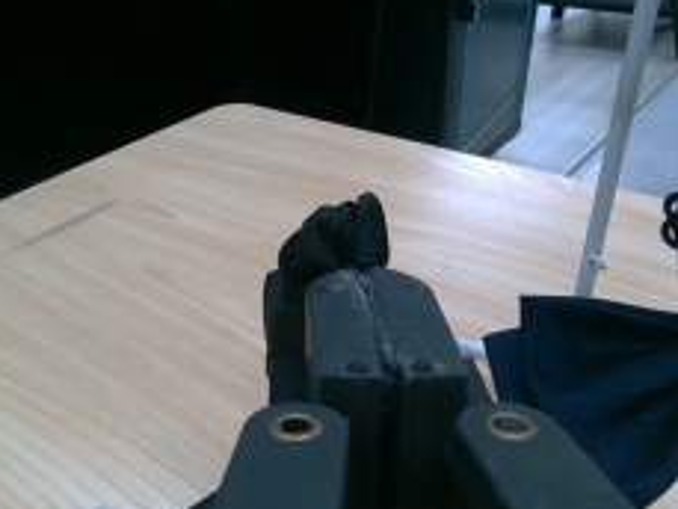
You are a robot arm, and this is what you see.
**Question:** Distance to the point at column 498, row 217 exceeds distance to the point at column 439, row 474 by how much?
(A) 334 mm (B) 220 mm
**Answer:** A

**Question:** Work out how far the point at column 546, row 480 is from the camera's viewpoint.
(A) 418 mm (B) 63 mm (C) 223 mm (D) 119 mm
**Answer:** B

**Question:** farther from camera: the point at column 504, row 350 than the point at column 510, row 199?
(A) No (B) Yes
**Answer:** A

